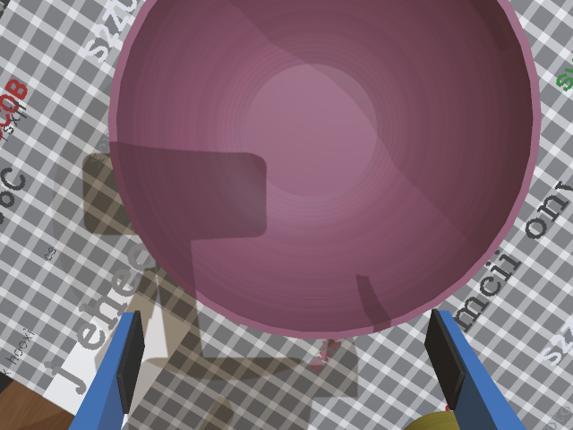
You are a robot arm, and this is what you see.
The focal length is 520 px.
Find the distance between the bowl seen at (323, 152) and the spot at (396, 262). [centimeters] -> My estimate is 6.1 centimeters.
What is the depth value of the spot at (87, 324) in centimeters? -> Its depth is about 26.5 centimeters.
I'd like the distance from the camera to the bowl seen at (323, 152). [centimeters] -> 24.8 centimeters, roughly.
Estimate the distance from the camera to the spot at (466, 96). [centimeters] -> About 22.1 centimeters from the camera.
